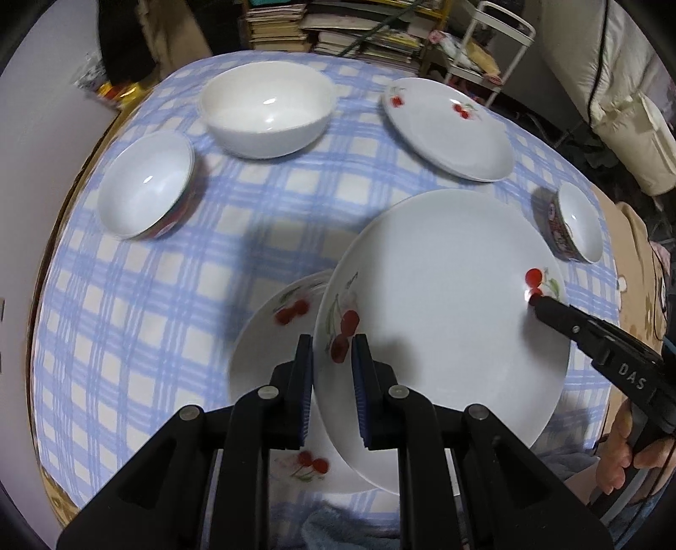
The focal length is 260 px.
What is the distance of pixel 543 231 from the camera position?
0.851 ft

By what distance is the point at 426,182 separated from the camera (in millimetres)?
252

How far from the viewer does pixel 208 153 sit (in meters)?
0.237

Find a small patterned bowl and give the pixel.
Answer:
(570, 226)

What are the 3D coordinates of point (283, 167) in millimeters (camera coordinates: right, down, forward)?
(-51, -108, 242)

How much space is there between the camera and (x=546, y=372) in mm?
136

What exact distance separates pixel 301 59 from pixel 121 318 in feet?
1.386

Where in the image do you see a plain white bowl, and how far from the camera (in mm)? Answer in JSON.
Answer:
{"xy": [265, 110], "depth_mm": 247}

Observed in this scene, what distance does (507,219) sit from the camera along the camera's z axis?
0.144 metres

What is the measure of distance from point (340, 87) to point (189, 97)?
0.214 m

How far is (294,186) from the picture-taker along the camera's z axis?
23.7 centimetres

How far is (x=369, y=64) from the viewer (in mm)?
317

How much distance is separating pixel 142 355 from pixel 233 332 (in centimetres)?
9.8

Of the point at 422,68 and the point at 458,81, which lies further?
the point at 458,81

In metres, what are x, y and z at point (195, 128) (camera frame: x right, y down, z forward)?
(-0.167, -0.176, 0.244)

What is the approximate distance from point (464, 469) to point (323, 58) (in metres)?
0.479

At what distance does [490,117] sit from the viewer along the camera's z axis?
0.279 meters

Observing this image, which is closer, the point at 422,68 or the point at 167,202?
the point at 167,202

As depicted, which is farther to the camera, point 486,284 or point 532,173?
point 532,173

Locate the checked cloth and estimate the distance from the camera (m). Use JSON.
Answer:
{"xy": [126, 321], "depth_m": 0.189}
